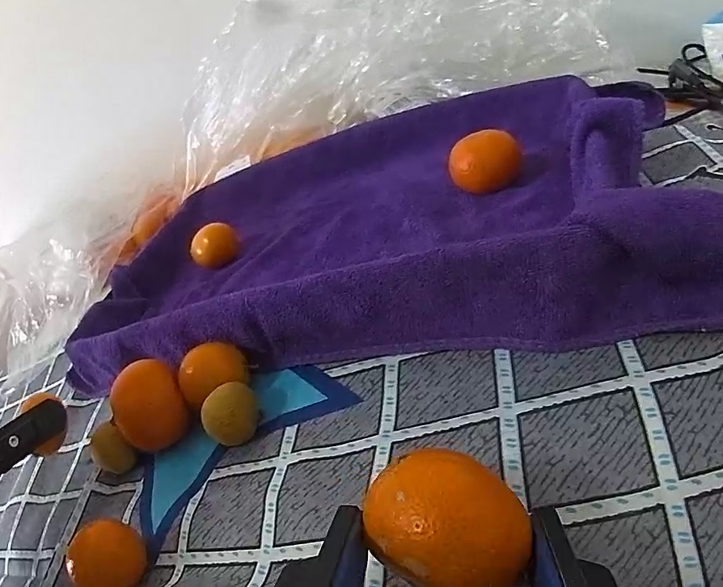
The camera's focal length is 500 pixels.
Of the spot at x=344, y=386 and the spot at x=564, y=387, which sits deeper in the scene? the spot at x=344, y=386
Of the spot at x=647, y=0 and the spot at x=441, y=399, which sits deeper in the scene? the spot at x=647, y=0
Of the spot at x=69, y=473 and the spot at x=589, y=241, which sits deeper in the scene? the spot at x=69, y=473
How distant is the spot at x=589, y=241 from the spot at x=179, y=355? 193 mm
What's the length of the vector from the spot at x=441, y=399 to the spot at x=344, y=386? 44 mm
